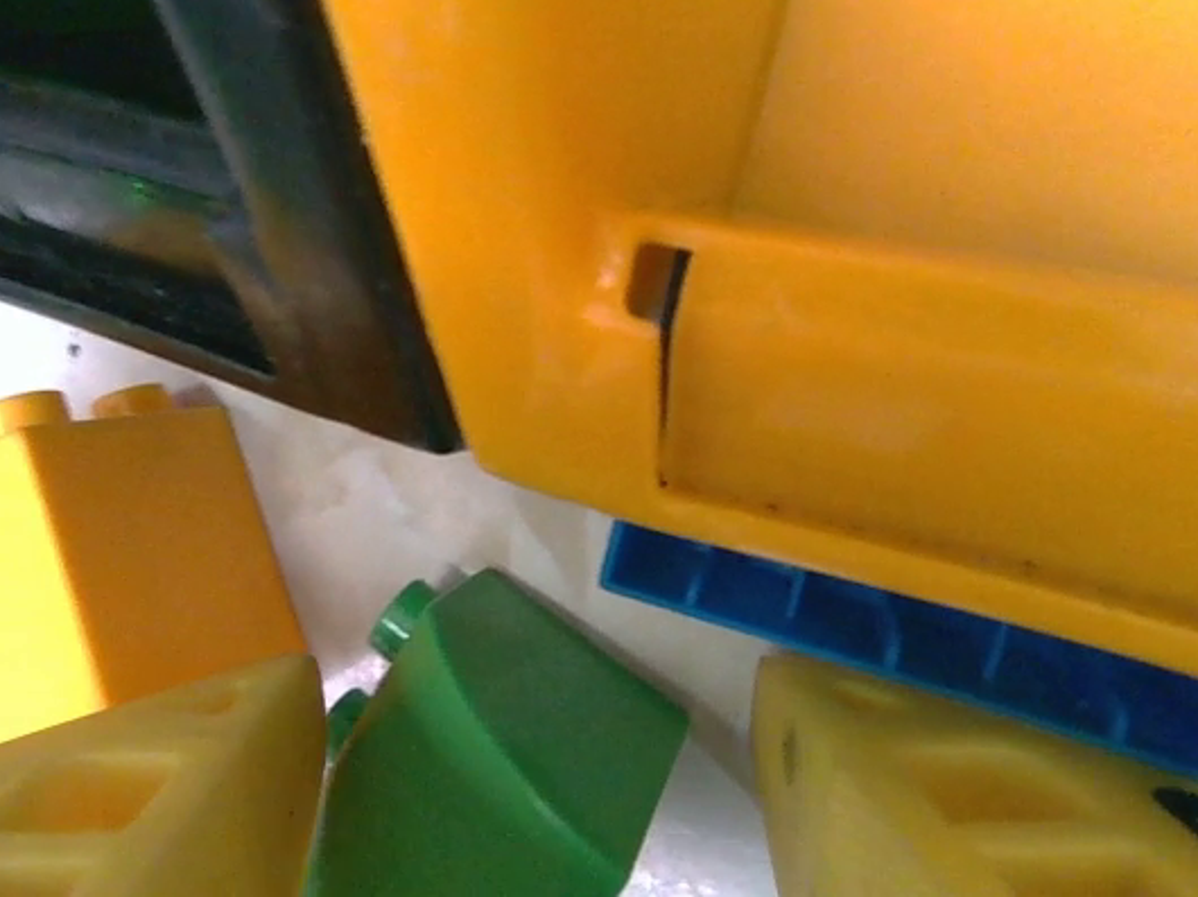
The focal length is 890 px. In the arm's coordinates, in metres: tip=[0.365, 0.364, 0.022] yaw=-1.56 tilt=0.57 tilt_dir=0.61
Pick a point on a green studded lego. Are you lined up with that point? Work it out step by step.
Green studded lego: pixel (505, 760)
Spot straight below the gripper: (539, 700)
Error right in the image ≈ 0.003 m
Error up in the image ≈ 0.002 m
Image right, in the arm's axes = (cos(yaw), sin(yaw)) = (cos(-1.56), sin(-1.56)) = (0.011, -1.000)
Image up, in the arm's axes = (-sin(yaw), cos(yaw)) = (1.000, 0.011)
Move = error right × image right + error up × image up = 0.003 × (0.011, -1.000) + 0.002 × (1.000, 0.011) = (0.002, -0.003) m
New position = tip + move = (0.365, 0.364) + (0.002, -0.003) = (0.367, 0.361) m
Distance to move = √(0.002² + (-0.003)²) = 0.004 m
Lined up (within 0.02 m)? 0.004 < 0.02, so yes
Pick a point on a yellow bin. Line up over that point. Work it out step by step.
Yellow bin: pixel (762, 288)
Spot straight below the gripper: (539, 700)
Error right in the image ≈ 0.026 m
Error up in the image ≈ 0.039 m
Image right, in the arm's axes = (cos(yaw), sin(yaw)) = (cos(-1.56), sin(-1.56)) = (0.011, -1.000)
Image up, in the arm's axes = (-sin(yaw), cos(yaw)) = (1.000, 0.011)
Move = error right × image right + error up × image up = 0.026 × (0.011, -1.000) + 0.039 × (1.000, 0.011) = (0.039, -0.026) m
New position = tip + move = (0.365, 0.364) + (0.039, -0.026) = (0.404, 0.338) m
Distance to move = √(0.039² + (-0.026)²) = 0.047 m
Lined up to begin with (within 0.02 m)? 0.047 ≥ 0.02, so no
